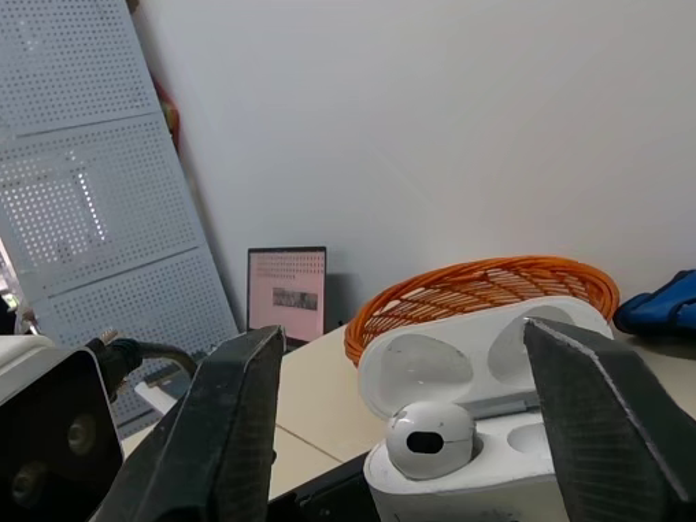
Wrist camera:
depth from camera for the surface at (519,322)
120 mm
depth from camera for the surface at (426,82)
770 mm
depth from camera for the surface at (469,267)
701 mm
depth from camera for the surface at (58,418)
115 mm
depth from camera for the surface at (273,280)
1186 mm
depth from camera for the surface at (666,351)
524 mm
